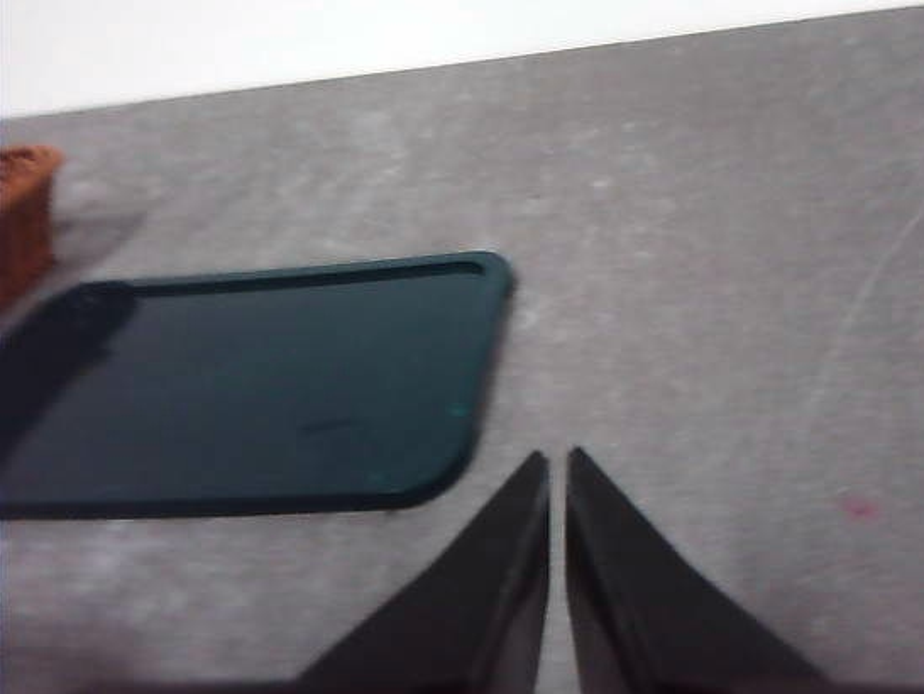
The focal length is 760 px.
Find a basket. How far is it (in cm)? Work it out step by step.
Location: (24, 210)
Edges: (31, 146), (31, 290)
Size in pixels = 290 - 146 = 144 px
Real size ≈ 8.8 cm
Depth = focal length * real size / size in pixels = 760 * 8.8 / 144 = 46.4 cm
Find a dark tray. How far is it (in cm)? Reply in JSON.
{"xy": [251, 395], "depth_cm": 34.1}
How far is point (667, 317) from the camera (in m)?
0.34
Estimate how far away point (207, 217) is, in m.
0.51
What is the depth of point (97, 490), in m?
0.30
